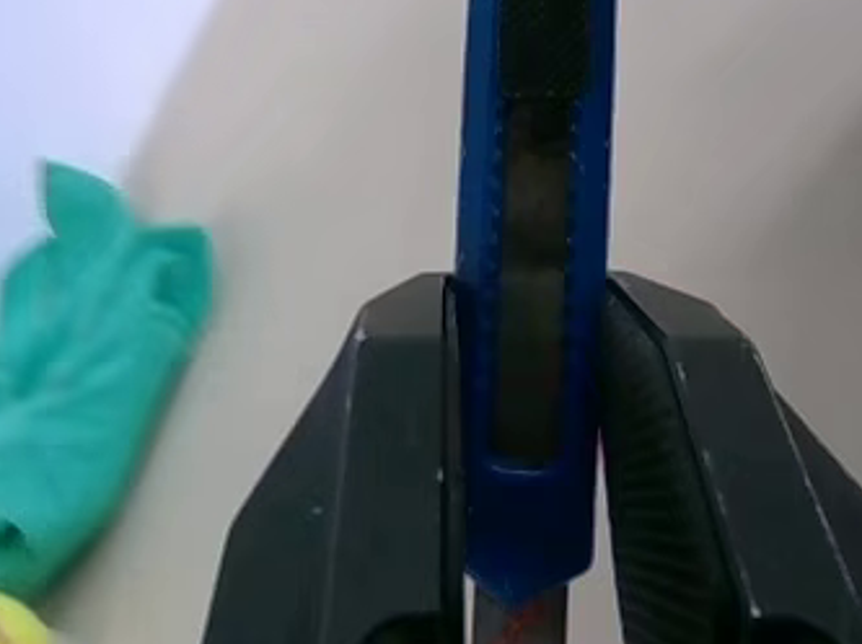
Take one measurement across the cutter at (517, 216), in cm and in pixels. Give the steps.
Actual size ≈ 1.3 cm
Edge pixels: (460, 214), (607, 220)
Apparent size = √((607 - 460)² + (220 - 214)²) = 147 px
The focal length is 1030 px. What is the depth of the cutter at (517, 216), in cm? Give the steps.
Depth = focal length · actual size / apparent size = 1030 · 1.3 / 147 = 9.1 cm
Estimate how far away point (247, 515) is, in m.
0.066
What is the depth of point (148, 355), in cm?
42.3
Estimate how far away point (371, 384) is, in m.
0.072
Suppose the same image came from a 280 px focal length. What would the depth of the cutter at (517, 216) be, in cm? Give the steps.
Depth = focal length · actual size / apparent size = 280 · 1.3 / 147 = 2.5 cm
